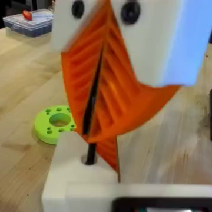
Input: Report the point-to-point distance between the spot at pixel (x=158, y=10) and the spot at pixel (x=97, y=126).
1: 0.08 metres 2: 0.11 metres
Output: 1
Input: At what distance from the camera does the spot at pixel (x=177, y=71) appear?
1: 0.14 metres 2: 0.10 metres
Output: 2
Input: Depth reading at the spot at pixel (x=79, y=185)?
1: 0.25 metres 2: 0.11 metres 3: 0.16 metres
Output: 2
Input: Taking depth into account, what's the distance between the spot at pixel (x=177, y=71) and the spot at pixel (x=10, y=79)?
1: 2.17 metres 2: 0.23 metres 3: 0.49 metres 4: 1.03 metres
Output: 3
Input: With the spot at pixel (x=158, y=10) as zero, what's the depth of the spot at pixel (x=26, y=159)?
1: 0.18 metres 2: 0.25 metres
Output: 2
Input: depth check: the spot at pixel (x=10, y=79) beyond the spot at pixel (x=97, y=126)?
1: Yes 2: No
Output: 1
